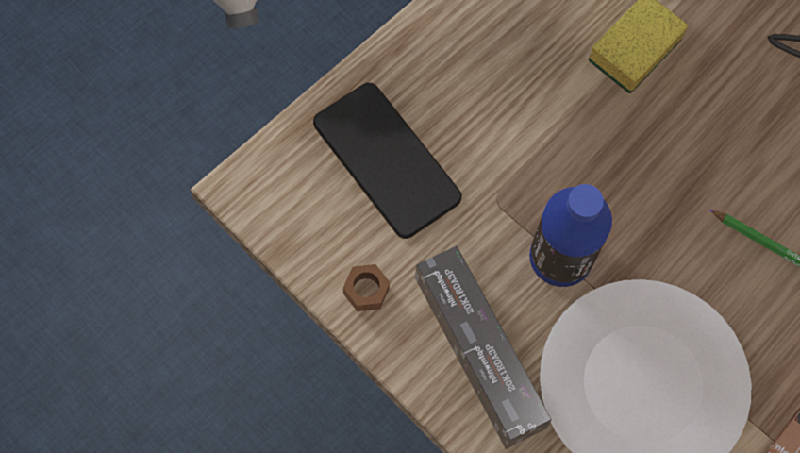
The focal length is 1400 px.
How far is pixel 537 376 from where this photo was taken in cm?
130.4

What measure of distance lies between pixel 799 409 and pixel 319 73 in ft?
4.03

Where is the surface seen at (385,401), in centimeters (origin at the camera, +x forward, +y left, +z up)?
(213.9, 2.2, -26.8)

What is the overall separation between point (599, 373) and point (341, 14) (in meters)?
1.21

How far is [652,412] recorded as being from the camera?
4.228 ft

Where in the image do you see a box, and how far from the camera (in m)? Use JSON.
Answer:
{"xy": [481, 347], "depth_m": 1.269}

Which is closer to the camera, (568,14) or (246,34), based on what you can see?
(568,14)

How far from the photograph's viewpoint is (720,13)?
1.44 m

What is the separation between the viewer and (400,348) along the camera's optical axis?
1.31 metres

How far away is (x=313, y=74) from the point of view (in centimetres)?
232.5

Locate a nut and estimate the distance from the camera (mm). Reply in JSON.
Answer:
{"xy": [368, 274], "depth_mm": 1317}

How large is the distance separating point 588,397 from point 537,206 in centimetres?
19.5

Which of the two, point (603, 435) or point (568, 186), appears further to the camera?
point (568, 186)

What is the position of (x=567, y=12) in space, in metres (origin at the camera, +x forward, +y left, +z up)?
(1.437, -0.172, 0.220)

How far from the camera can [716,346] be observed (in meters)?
1.30

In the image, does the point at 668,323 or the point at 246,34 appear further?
the point at 246,34

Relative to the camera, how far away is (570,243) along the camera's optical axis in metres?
1.23

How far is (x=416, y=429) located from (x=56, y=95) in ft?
2.65

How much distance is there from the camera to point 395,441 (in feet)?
6.95
